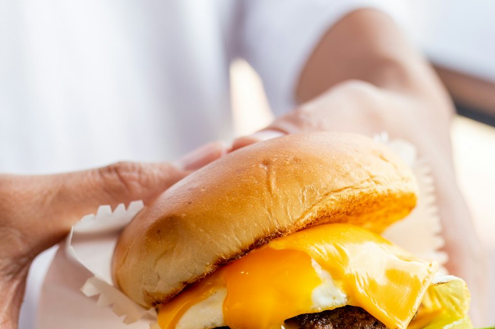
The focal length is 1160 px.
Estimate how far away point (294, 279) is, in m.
0.322
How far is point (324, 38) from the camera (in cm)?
46.7
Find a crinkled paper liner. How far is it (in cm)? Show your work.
Location: (103, 325)
Edge pixels: (38, 328), (433, 197)
Apparent size = sqrt((433 - 38)**2 + (328 - 197)**2) = 416 px
True size ~ 13.9 cm
Distance from the camera = focal length * true size / apparent size = 1160 * 13.9 / 416 = 38.8 cm
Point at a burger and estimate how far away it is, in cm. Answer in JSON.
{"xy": [291, 320], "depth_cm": 33.3}
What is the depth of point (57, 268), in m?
0.372
